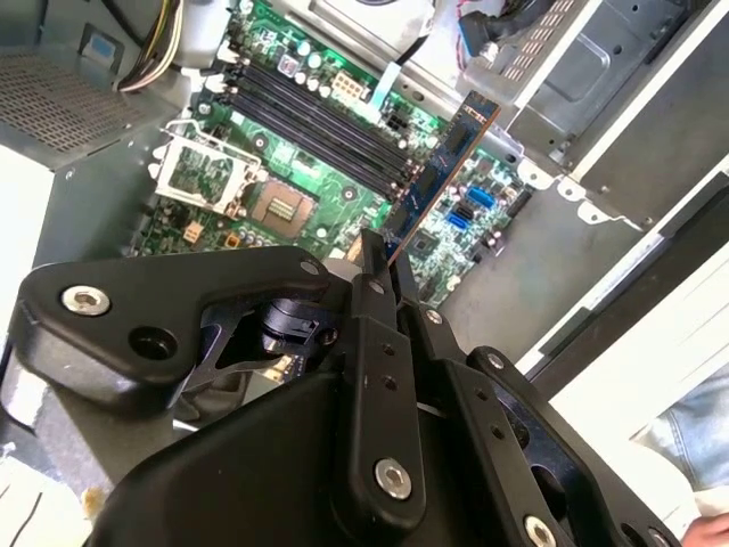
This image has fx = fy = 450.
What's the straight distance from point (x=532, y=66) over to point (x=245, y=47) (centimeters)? 19 centimeters
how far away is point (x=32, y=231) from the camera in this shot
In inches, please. 8 inches
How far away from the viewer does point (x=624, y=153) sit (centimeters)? 27 centimeters
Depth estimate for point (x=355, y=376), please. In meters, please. 0.08 meters
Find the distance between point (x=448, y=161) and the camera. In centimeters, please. 14 centimeters
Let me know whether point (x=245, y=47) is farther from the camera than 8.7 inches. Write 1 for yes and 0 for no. 1
